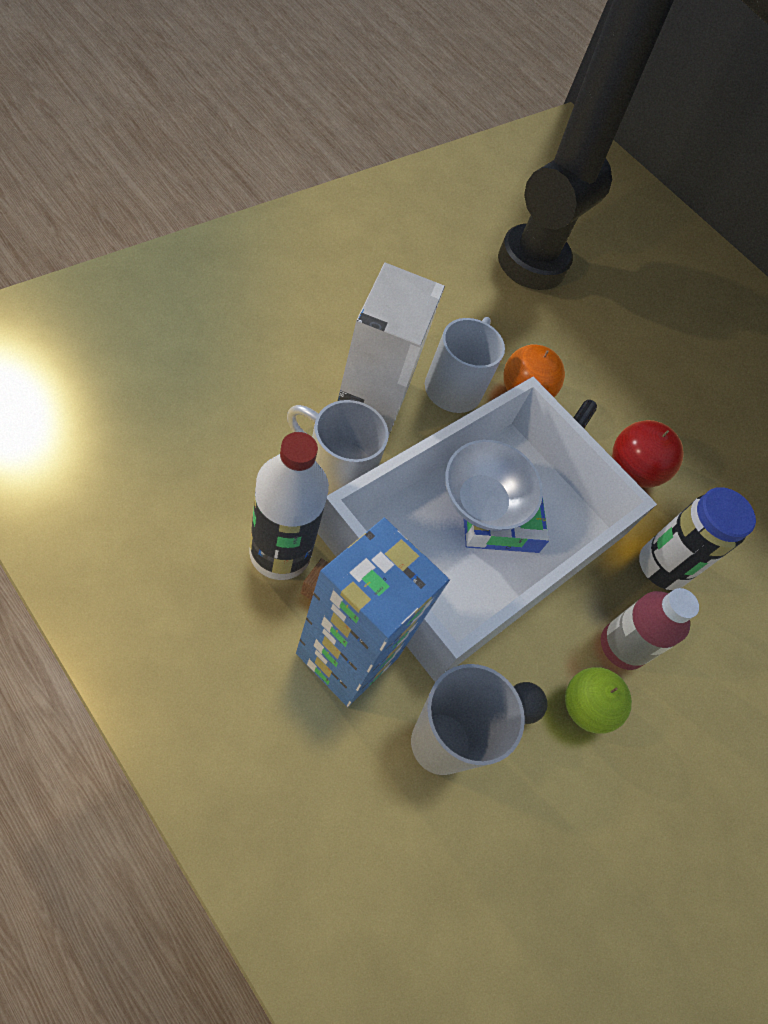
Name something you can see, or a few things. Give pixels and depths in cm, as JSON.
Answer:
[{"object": "bottle", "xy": [288, 508], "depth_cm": 64.8}, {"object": "ball", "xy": [532, 701], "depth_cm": 71.7}]

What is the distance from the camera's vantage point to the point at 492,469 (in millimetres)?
833

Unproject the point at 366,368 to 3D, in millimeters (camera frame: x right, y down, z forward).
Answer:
(-18, -150, 793)

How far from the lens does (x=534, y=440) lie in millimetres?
908

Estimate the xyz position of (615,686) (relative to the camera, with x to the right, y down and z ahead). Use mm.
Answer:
(221, 167, 722)

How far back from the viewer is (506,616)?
0.715m

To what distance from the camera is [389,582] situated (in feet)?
1.886

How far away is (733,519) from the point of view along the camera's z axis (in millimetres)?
750

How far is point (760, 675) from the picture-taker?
82.6 centimetres

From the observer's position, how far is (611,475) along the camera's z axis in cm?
83.4

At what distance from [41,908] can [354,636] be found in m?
1.073

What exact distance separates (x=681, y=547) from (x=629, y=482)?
0.089 metres

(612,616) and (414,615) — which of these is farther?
(612,616)

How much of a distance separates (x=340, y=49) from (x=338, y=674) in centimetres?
273.2

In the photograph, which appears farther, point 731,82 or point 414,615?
point 731,82

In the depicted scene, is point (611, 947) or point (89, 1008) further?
point (89, 1008)

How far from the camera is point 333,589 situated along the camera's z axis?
1.879 ft

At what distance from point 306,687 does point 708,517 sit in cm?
42.7
